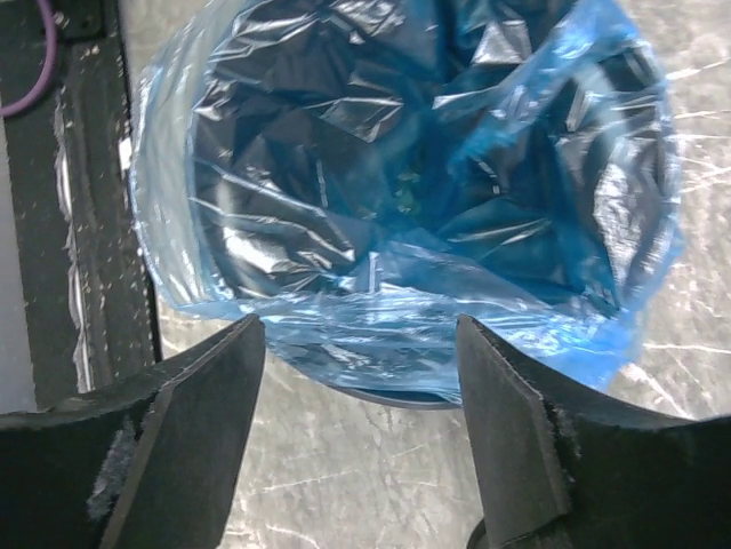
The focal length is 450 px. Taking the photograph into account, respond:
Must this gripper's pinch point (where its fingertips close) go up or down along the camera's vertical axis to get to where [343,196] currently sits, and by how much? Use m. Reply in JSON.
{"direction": "up", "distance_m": 0.053}

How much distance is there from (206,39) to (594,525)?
0.648 feet

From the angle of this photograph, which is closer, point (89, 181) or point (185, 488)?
point (185, 488)

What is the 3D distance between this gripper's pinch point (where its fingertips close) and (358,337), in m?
0.018

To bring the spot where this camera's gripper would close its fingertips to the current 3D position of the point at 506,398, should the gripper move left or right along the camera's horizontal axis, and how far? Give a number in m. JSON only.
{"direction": "right", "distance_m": 0.032}

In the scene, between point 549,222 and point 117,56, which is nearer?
point 549,222

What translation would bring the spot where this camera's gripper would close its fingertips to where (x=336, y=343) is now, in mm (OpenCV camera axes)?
(-9, 8, 17)

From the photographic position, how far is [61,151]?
0.425 meters

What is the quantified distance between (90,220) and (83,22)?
19.1 centimetres

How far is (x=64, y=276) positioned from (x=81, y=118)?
153mm

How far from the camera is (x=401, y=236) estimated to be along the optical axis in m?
0.185

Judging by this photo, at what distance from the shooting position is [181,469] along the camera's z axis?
8.5 centimetres

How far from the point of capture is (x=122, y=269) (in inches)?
16.62

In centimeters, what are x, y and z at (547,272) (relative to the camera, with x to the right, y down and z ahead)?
(7.7, 0.0, 19.9)

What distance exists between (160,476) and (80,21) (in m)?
0.508

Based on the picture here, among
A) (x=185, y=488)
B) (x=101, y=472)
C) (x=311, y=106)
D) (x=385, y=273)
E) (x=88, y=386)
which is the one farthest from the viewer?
(x=88, y=386)

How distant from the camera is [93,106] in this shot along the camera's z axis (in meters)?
0.430

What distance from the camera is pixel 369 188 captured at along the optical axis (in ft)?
0.665

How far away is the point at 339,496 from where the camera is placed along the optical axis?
1.340ft

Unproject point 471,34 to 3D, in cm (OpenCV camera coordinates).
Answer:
(4.1, -10.1, 19.0)

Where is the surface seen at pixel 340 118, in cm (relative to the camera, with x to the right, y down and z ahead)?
(-1.4, -6.7, 19.5)

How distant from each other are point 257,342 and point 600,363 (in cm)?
12.5

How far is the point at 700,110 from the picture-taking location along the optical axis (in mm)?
420

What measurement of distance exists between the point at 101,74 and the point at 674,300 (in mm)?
586

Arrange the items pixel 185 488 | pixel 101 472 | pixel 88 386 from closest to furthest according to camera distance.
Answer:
pixel 101 472, pixel 185 488, pixel 88 386

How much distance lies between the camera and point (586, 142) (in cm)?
18.0

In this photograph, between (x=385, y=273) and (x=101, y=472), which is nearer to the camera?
(x=101, y=472)
